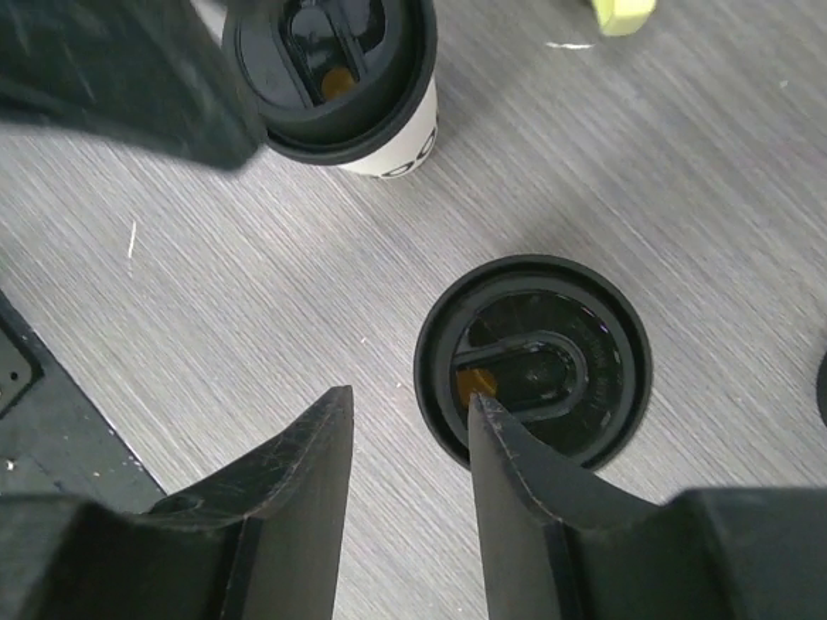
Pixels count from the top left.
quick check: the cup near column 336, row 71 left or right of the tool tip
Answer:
left
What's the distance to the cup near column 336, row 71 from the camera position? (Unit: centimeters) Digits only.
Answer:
20.8
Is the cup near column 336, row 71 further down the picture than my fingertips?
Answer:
no
